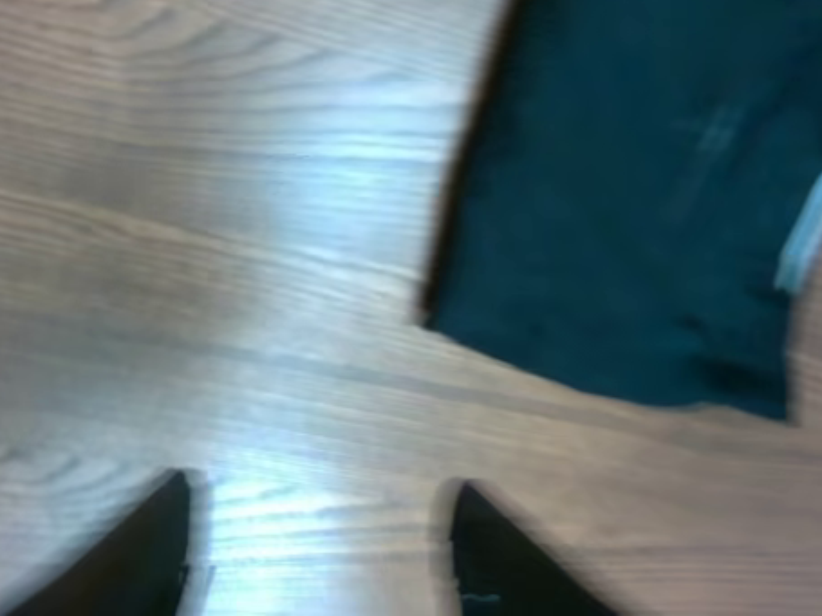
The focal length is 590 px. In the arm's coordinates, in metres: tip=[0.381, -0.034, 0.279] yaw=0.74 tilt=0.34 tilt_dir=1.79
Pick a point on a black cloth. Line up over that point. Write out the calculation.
Black cloth: pixel (694, 80)
Going straight down, the gripper lands at: (246, 273)
Gap right in the image ≈ 0.292 m
Gap up in the image ≈ 0.126 m
Image right, in the arm's axes = (cos(yaw), sin(yaw)) = (cos(0.74), sin(0.74)) = (0.738, 0.674)
Image up, in the arm's axes = (-sin(yaw), cos(yaw)) = (-0.674, 0.738)
Move = gap right · image right + gap up · image up = 0.292 · (0.738, 0.674) + 0.126 · (-0.674, 0.738) = (0.131, 0.290) m
Goal = tip + move = (0.381, -0.034) + (0.131, 0.290) = (0.512, 0.256) m
Distance to move = √(0.131² + 0.290²) = 0.318 m
Lined up already (within 0.02 m)? 0.318 ≥ 0.02, so no
